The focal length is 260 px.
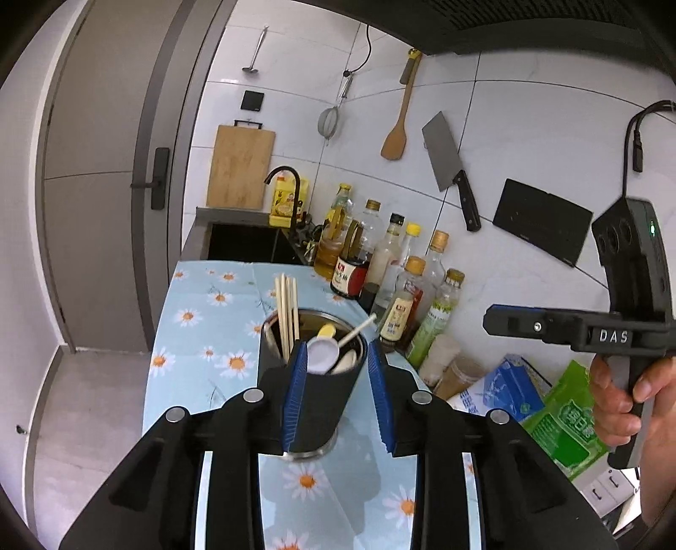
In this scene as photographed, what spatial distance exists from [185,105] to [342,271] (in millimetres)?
966

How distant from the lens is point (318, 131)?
104.7cm

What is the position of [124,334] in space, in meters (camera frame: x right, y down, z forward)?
(-1.254, 0.299, 1.118)

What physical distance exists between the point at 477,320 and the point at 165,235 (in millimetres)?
1240

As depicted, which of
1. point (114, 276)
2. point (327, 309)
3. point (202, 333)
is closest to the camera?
point (202, 333)

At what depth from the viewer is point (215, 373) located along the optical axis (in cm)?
35.7

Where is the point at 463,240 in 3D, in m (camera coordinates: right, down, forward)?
(0.240, -0.082, 0.460)

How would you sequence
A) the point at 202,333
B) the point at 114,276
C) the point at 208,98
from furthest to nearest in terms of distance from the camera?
1. the point at 114,276
2. the point at 208,98
3. the point at 202,333

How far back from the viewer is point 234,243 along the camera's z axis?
3.481 feet

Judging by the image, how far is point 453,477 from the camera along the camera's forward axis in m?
0.04

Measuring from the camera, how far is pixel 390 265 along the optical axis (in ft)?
1.83

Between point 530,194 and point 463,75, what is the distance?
33.6 centimetres

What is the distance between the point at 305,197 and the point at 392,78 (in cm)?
64.4

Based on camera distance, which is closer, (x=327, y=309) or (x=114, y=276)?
(x=327, y=309)

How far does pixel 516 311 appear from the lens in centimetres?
14.4

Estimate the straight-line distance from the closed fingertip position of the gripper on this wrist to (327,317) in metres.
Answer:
0.17

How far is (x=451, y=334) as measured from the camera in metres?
0.48

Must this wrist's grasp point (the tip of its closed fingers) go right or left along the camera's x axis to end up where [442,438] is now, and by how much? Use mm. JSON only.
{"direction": "right", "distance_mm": 28}

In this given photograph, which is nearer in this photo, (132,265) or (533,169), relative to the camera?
(533,169)

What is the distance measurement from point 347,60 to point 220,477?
1.38 metres

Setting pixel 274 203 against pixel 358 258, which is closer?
pixel 358 258

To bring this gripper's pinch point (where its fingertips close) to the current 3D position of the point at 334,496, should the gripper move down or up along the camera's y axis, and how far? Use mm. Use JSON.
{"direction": "down", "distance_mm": 216}

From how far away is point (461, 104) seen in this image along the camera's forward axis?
1.396 feet

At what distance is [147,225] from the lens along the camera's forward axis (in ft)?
3.10

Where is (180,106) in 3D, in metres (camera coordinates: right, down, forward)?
(-0.666, -0.739, 0.756)

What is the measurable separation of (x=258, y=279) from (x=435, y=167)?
20.02 inches

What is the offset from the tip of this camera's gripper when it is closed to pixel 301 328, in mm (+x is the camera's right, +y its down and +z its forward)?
(-44, 18, 166)
